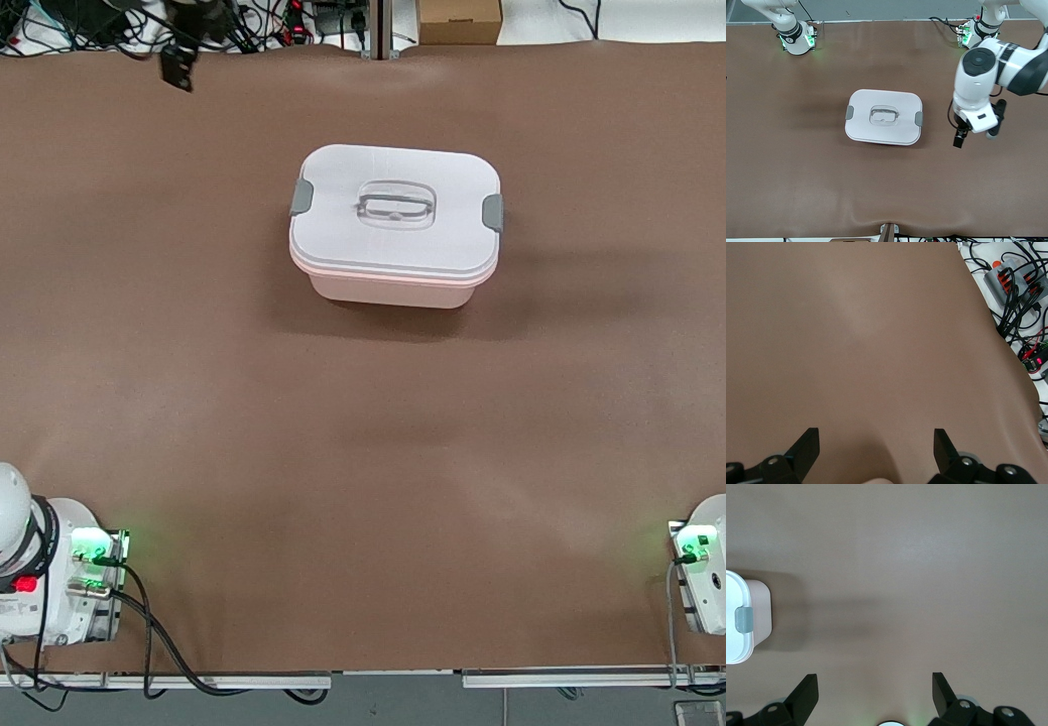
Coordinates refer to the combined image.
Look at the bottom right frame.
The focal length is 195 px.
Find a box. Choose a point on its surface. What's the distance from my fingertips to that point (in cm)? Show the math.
Where the fingertips would meet: pixel (875, 676), depth ≈ 16.4 cm
Box: pixel (746, 620), depth ≈ 47.6 cm
Ahead = object depth - fingertip depth = 47.6 - 16.4 = 31.2 cm
Right of the fingertips ≈ -34.0 cm
Down from the fingertips ≈ -2.3 cm
Distance = √(ahead² + right² + down²) = √(31.2² + (-34.0)² + (-2.3)²) = 46.2 cm
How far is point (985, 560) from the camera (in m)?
0.600
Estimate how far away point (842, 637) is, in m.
0.651
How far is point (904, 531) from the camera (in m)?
0.587
